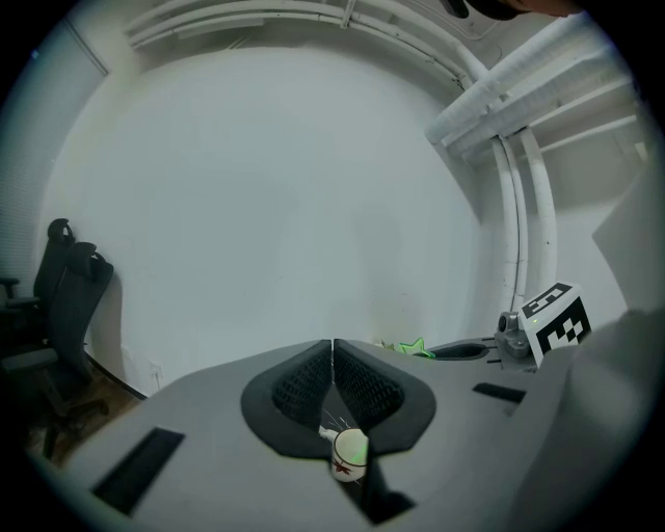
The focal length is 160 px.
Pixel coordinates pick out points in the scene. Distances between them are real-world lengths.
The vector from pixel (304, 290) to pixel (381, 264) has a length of 39 centimeters.
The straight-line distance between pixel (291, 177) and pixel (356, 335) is 82 centimeters.
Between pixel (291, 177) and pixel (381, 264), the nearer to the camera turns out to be pixel (291, 177).
